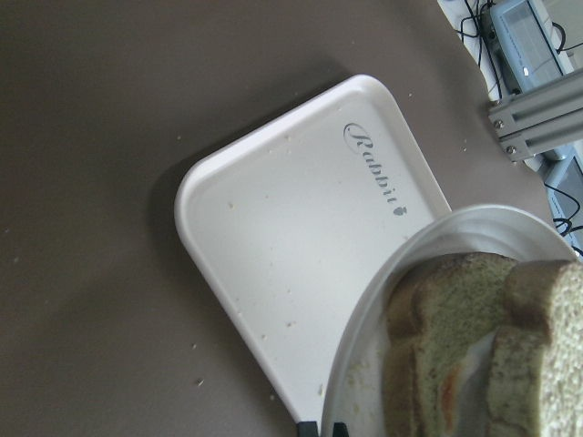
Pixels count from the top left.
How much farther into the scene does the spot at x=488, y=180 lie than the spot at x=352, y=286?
5.8 in, approximately.
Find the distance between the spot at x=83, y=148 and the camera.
8.5 in, roughly.
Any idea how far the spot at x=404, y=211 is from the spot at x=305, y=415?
I'd say 7.1 in.
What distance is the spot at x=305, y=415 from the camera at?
It's about 10.1 in away.
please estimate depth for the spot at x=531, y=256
The depth is 8.4 in.
